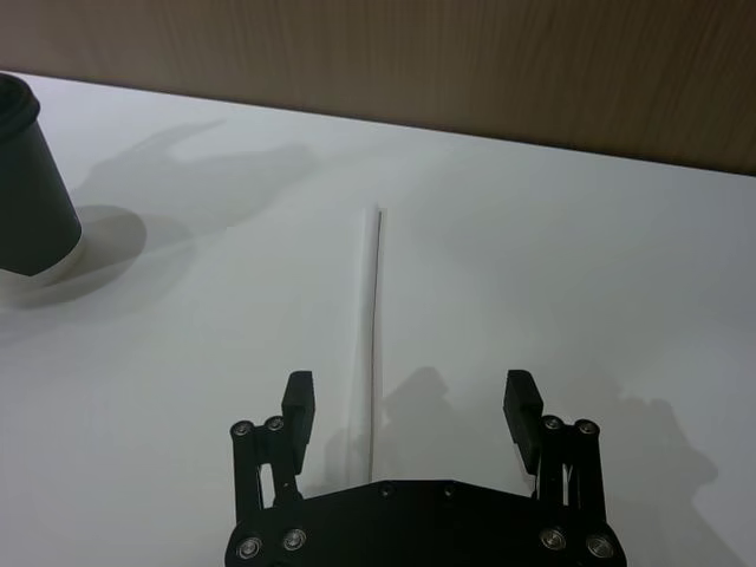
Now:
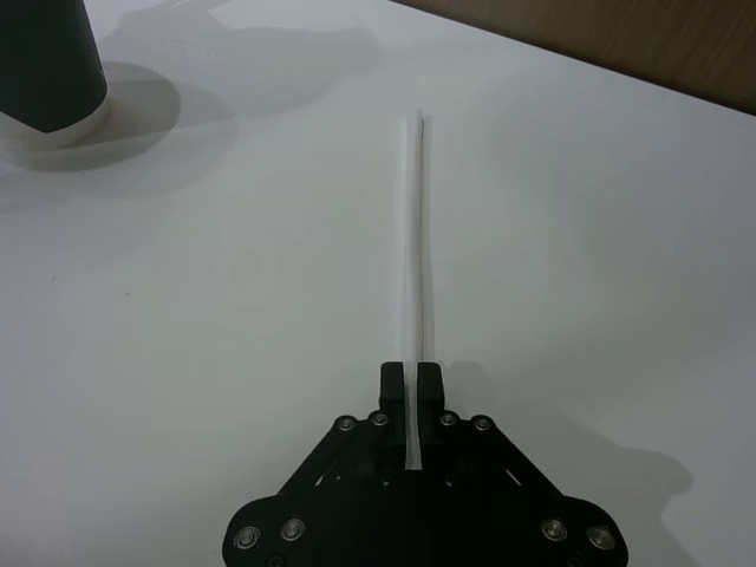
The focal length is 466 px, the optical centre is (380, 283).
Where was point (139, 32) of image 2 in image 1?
[108, 177]
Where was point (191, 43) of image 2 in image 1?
[153, 179]
